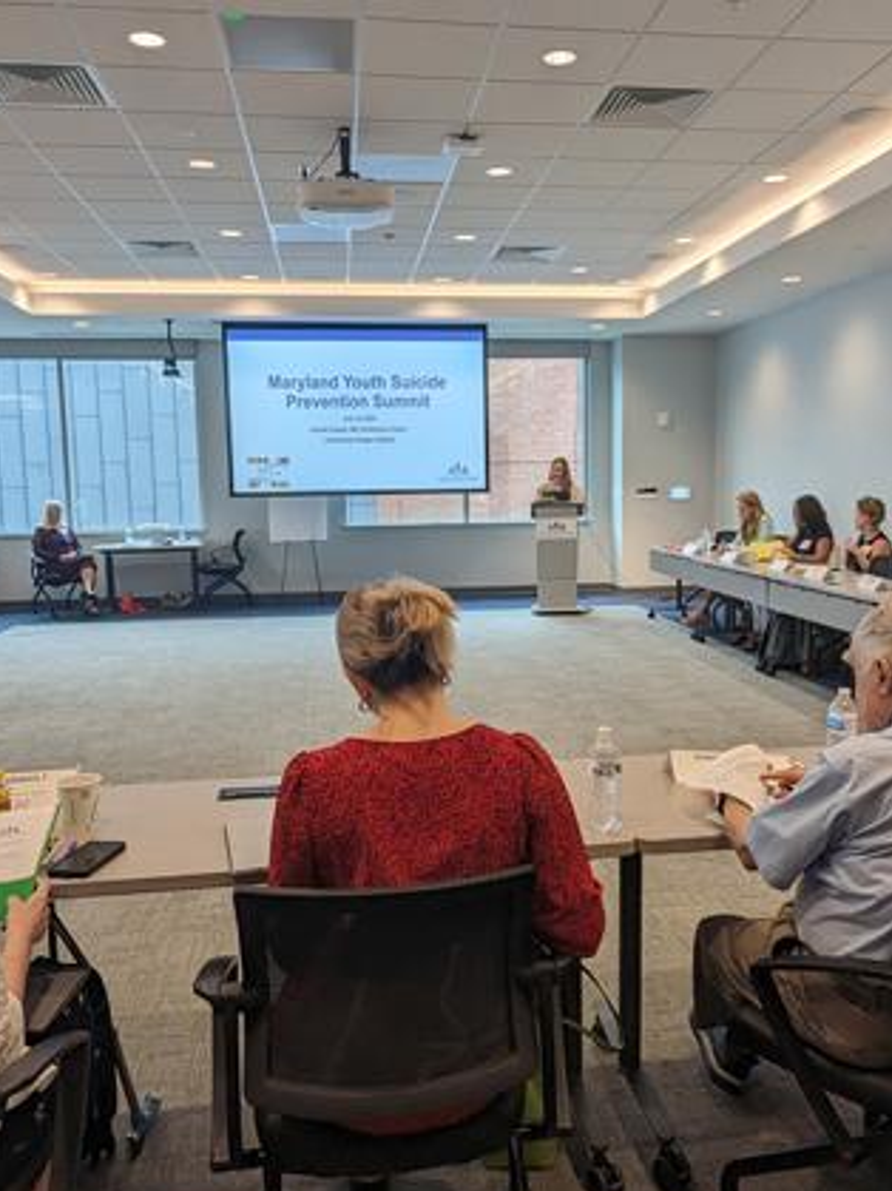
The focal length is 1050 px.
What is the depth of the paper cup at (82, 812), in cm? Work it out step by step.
Edge pixels: (82, 771), (73, 844)
Actual size ≈ 14.4 cm
Size in the image = √((82 - 73)² + (844 - 771)²) = 74 px
Depth = focal length × actual size / size in the image = 1050 × 14.4 / 74 = 204.3 cm
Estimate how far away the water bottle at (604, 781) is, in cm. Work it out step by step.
Edge pixels: (605, 725), (607, 836)
Actual size ≈ 23.0 cm
Size in the image = √((607 - 605)² + (836 - 725)²) = 111 px
Depth = focal length × actual size / size in the image = 1050 × 23.0 / 111 = 217.6 cm
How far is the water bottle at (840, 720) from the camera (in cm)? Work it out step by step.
Edge pixels: (840, 687), (840, 742)
Actual size ≈ 13.1 cm
Size in the image = 742 - 687 = 55 px
Depth = focal length × actual size / size in the image = 1050 × 13.1 / 55 = 250.1 cm
